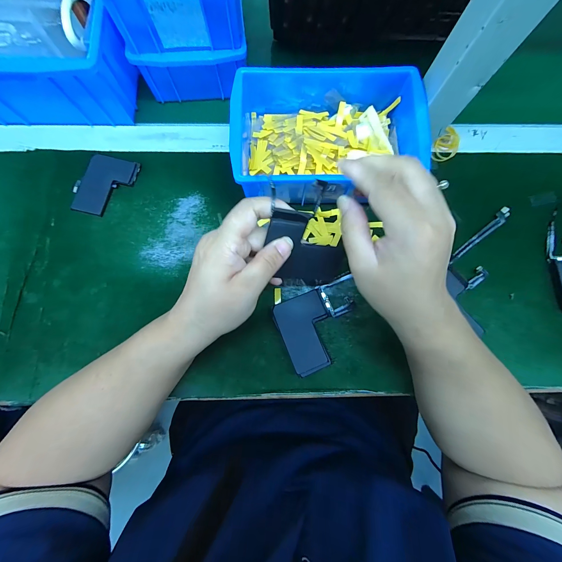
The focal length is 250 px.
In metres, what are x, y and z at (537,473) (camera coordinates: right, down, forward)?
(0.216, 0.162, 0.207)

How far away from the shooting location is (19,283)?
279 millimetres

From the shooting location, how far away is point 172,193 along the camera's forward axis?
30.9cm

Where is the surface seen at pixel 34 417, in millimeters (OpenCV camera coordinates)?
(-206, 115, 206)

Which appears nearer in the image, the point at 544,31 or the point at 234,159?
the point at 234,159

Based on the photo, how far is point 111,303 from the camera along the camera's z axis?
0.922 feet

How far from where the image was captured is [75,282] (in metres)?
0.283

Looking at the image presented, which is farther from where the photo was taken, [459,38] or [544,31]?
[544,31]

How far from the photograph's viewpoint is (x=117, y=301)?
0.282 meters

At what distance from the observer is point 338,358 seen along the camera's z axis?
273 mm

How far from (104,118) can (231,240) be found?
0.952ft

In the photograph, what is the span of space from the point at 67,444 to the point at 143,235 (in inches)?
8.26

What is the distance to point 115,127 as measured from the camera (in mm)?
328

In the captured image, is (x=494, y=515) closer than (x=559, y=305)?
Yes

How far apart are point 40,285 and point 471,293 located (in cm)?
49.3

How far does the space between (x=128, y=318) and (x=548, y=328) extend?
48.1 cm

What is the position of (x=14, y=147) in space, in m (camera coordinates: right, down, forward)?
(-0.341, -0.171, 0.315)

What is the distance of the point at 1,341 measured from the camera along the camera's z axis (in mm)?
269

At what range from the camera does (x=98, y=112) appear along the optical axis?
299mm

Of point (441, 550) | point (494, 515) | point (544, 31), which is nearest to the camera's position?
point (441, 550)

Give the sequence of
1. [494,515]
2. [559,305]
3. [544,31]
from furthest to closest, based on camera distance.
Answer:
[544,31]
[559,305]
[494,515]

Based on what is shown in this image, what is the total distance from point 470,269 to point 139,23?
0.437 meters

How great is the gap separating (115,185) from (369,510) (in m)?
0.423
